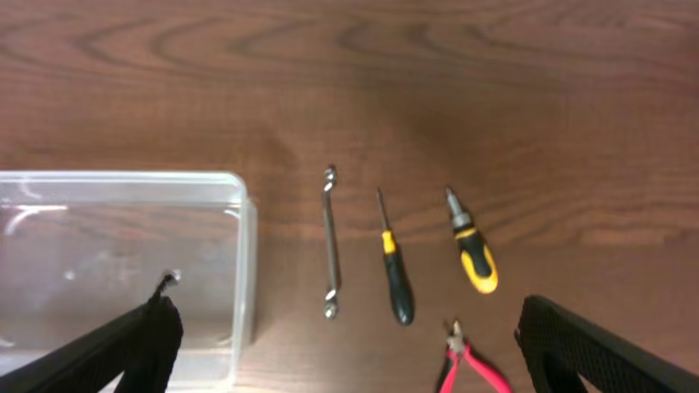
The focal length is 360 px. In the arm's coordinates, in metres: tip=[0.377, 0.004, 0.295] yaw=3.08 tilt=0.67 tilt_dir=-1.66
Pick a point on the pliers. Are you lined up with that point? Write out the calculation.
Pliers: pixel (457, 347)
Where the gripper would land if it went straight down: (341, 291)
Error right in the image ≈ 0.125 m
Error up in the image ≈ -0.057 m
Image right, in the arm's axes = (cos(yaw), sin(yaw)) = (cos(3.08), sin(3.08)) = (-0.998, 0.062)
Image up, in the arm's axes = (-sin(yaw), cos(yaw)) = (-0.062, -0.998)
Move = error right × image right + error up × image up = 0.125 × (-0.998, 0.062) + (-0.057) × (-0.062, -0.998) = (-0.121, 0.065) m
Target = tip + move = (0.377, 0.004) + (-0.121, 0.065) = (0.256, 0.069) m
Distance to move = √((-0.121)² + 0.065²) = 0.137 m
Lined up (within 0.02 m)? 0.137 ≥ 0.02, so no
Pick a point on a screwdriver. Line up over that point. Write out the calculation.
Screwdriver: pixel (476, 258)
Where the gripper would land if it went straight down: (341, 291)
Error right in the image ≈ 0.143 m
Error up in the image ≈ 0.036 m
Image right, in the arm's axes = (cos(yaw), sin(yaw)) = (cos(3.08), sin(3.08)) = (-0.998, 0.062)
Image up, in the arm's axes = (-sin(yaw), cos(yaw)) = (-0.062, -0.998)
Move = error right × image right + error up × image up = 0.143 × (-0.998, 0.062) + 0.036 × (-0.062, -0.998) = (-0.145, -0.027) m
Target = tip + move = (0.377, 0.004) + (-0.145, -0.027) = (0.232, -0.023) m
Distance to move = √((-0.145)² + (-0.027)²) = 0.147 m
Lined up already (within 0.02 m)? 0.147 ≥ 0.02, so no
